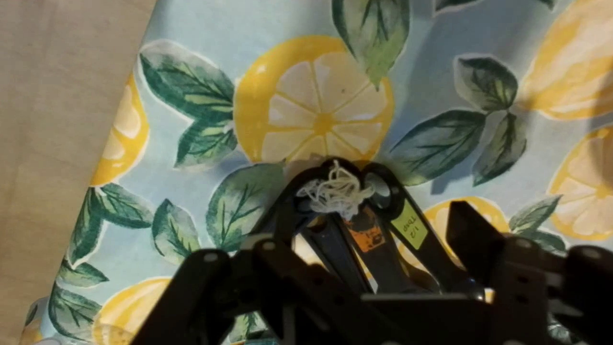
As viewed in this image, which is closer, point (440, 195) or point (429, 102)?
point (429, 102)

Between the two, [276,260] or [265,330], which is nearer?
[276,260]

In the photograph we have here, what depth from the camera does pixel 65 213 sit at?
40.08 inches

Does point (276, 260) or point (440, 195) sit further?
point (440, 195)

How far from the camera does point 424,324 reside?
87 millimetres

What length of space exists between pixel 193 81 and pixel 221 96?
0.013 meters

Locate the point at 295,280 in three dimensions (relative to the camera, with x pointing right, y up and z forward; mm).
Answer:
(-4, -28, 94)

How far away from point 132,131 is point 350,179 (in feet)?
0.336

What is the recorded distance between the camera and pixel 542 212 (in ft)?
0.684

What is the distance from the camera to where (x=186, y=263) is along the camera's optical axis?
0.109 meters

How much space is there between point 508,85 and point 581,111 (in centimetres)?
4.6

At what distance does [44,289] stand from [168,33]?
133.5 centimetres

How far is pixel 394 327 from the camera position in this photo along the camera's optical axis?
75 mm

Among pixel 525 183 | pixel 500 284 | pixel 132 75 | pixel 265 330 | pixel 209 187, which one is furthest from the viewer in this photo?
pixel 265 330

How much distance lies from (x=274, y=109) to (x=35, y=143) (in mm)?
1030

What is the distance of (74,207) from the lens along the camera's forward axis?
1.013m

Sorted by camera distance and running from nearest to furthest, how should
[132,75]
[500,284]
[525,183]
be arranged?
[500,284]
[132,75]
[525,183]

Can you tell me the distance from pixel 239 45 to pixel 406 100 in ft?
0.262

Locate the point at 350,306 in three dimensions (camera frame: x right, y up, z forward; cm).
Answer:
(1.0, -3.1, 8.4)

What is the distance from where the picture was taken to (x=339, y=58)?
15.3 centimetres

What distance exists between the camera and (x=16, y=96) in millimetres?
858

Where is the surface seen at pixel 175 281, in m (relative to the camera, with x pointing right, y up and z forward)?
(-0.039, -0.031, 0.101)

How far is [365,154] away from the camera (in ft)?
0.580
